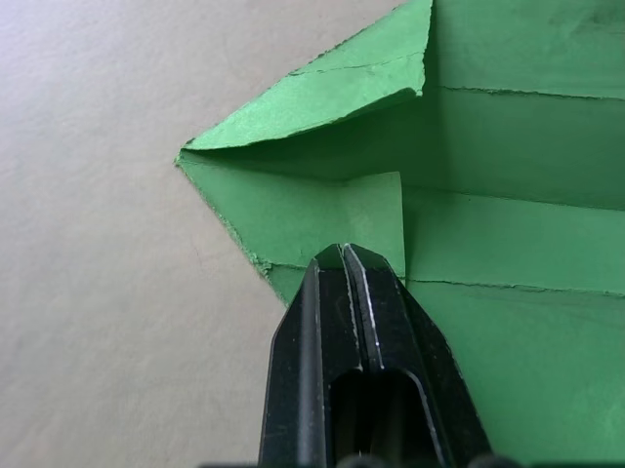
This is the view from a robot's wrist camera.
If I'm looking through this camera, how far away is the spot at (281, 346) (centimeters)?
It's roughly 6.3 centimeters from the lens.
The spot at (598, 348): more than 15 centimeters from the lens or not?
no
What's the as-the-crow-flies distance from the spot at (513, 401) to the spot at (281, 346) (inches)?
Straight line: 2.4 inches.
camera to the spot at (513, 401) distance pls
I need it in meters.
I'd say 0.088 meters.
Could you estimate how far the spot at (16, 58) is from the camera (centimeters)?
Approximately 13.5 centimeters.
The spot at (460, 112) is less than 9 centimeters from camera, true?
no
